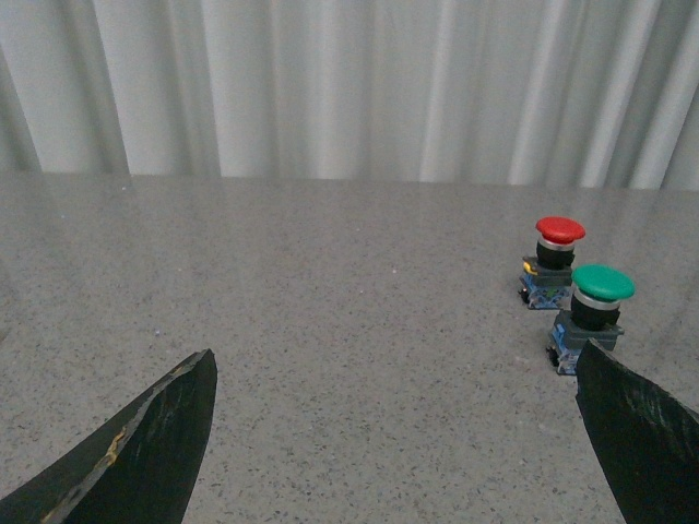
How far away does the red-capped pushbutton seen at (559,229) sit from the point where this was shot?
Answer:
around 35.1 centimetres
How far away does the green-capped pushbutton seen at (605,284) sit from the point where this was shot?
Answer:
around 27.8 centimetres
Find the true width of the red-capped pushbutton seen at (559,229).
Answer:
around 3.6 centimetres
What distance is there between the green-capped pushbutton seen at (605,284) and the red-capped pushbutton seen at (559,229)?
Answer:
around 8.4 centimetres
